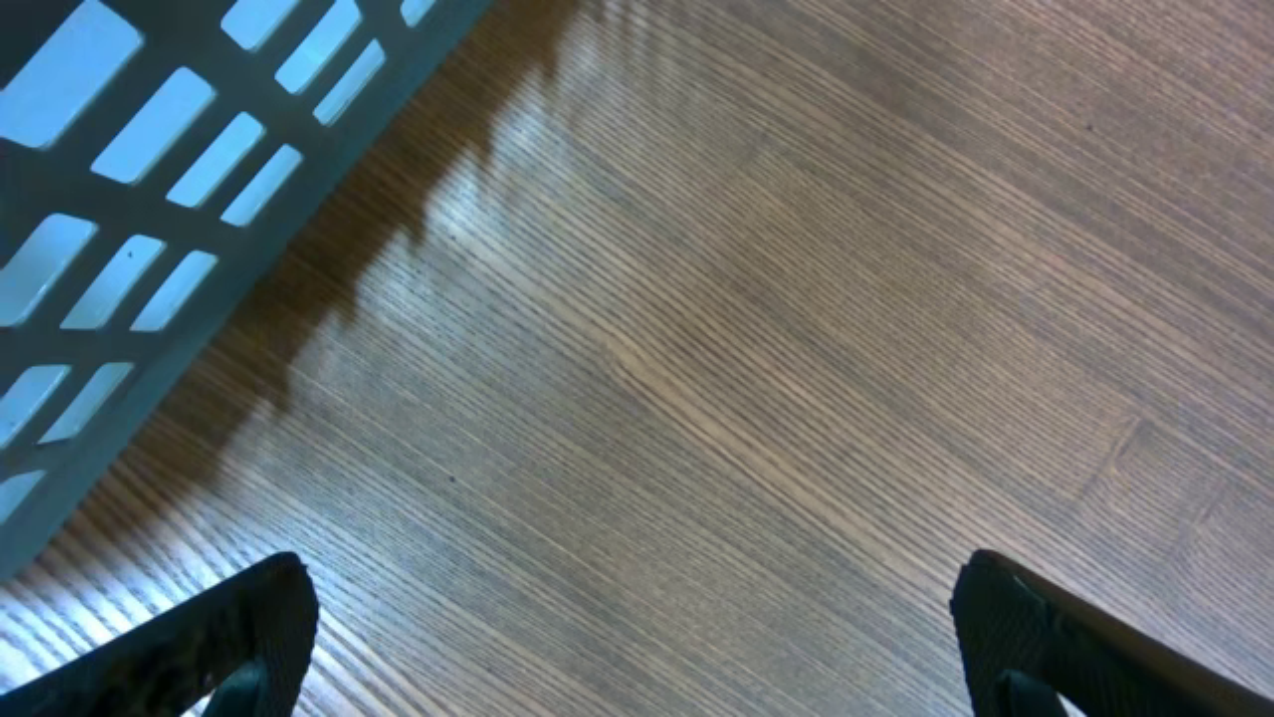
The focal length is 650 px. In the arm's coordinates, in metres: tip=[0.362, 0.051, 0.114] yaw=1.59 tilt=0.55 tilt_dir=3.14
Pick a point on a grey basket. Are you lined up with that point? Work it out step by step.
Grey basket: at (196, 110)
Going straight down, the gripper lands at: (632, 492)
Offset right in the image ≈ -0.095 m
Offset up in the image ≈ 0.091 m
Image right, in the arm's axes = (cos(yaw), sin(yaw)) = (cos(1.59), sin(1.59)) = (-0.019, 1.000)
Image up, in the arm's axes = (-sin(yaw), cos(yaw)) = (-1.000, -0.019)
Move = offset right · image right + offset up · image up = -0.095 · (-0.019, 1.000) + 0.091 · (-1.000, -0.019) = (-0.089, -0.097) m
Target = tip + move = (0.362, 0.051) + (-0.089, -0.097) = (0.273, -0.046) m
Length of the move = √((-0.089)² + (-0.097)²) = 0.132 m
Lined up (within 0.02 m)? 0.132 ≥ 0.02, so no
